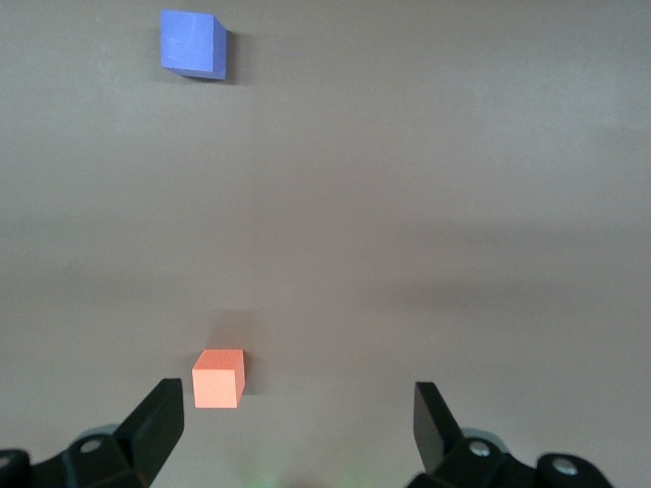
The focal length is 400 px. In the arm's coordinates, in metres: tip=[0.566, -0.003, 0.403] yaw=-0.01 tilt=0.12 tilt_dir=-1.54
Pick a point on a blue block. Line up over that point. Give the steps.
Blue block: pixel (193, 38)
Going straight down, the gripper lands at: (315, 221)
Error right in the image ~ -0.133 m
Error up in the image ~ 0.224 m
Image right, in the arm's axes = (cos(yaw), sin(yaw)) = (cos(-0.01), sin(-0.01)) = (1.000, -0.010)
Image up, in the arm's axes = (-sin(yaw), cos(yaw)) = (0.010, 1.000)
Move = error right * image right + error up * image up = -0.133 * (1.000, -0.010) + 0.224 * (0.010, 1.000) = (-0.131, 0.225) m
Goal = tip + move = (0.566, -0.003) + (-0.131, 0.225) = (0.435, 0.222) m
Distance to move = sqrt((-0.131)**2 + 0.225**2) = 0.260 m
Already lined up (within 0.02 m)? 0.260 >= 0.02, so no
